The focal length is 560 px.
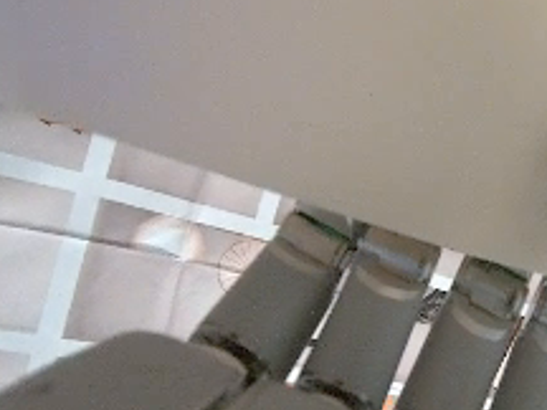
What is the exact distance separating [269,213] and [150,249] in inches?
4.49

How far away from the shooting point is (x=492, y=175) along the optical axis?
12.3cm

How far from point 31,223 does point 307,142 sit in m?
0.485

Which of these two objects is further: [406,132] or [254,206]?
[254,206]

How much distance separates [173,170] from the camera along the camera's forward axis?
0.591 meters

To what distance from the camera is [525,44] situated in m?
0.123

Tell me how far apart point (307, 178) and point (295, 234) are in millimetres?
11

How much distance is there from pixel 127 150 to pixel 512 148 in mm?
488

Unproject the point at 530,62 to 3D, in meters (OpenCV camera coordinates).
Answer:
(0.058, -0.031, 0.123)

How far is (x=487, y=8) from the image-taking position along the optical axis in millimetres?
123

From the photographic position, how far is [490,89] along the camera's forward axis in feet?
0.404

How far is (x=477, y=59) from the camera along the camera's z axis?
4.84 inches

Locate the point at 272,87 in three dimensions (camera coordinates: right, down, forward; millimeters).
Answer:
(1, -22, 125)

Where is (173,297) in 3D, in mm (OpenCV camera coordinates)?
(-89, 86, 608)

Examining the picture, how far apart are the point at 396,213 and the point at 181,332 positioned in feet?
1.693

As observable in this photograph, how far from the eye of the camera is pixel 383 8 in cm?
12.4

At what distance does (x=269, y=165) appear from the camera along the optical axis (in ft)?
0.413

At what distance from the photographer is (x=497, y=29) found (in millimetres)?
123

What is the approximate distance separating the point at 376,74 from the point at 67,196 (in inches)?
19.09
